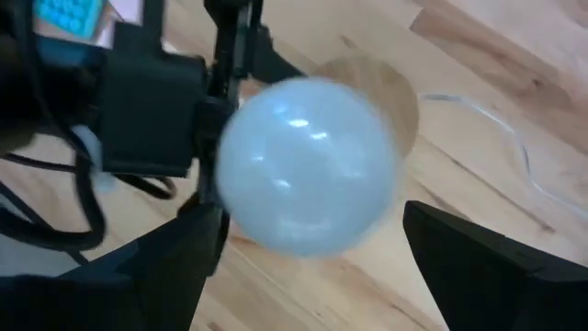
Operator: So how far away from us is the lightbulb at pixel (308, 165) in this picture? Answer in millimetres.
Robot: 92 millimeters
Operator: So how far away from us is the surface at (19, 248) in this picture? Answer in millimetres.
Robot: 540 millimeters
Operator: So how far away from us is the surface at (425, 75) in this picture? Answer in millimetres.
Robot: 359 millimeters
